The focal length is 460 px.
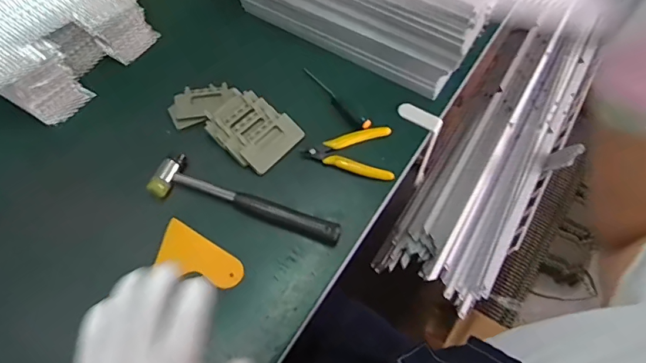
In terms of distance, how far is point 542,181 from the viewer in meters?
0.796

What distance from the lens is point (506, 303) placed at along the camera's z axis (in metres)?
0.793

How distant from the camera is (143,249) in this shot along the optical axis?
522 millimetres

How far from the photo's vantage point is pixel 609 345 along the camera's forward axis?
0.839 ft

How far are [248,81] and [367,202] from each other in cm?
33.5

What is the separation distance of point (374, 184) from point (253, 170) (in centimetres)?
15.7

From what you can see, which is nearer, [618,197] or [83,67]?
[618,197]

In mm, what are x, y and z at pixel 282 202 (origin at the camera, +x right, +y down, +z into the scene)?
(-51, 26, 572)

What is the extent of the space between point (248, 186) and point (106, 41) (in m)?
0.299

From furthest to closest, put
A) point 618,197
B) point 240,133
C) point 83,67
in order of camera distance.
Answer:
point 83,67 → point 240,133 → point 618,197

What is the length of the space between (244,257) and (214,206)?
0.075 meters

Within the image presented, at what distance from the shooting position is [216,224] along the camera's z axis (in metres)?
0.550

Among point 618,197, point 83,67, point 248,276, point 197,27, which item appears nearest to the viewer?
point 618,197

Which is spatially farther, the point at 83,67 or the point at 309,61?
the point at 309,61

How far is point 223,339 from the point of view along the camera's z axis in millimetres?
486

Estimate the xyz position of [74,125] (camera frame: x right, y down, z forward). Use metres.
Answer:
(-0.338, -0.076, 0.622)

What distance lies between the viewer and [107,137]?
0.627 m

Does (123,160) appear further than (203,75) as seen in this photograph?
No

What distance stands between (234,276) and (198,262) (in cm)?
4.3

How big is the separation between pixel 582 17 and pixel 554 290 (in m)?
0.724

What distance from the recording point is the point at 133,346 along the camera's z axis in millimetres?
255

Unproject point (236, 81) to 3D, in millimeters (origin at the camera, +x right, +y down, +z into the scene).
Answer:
(-146, -169, 771)

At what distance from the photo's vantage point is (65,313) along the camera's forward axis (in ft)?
1.576
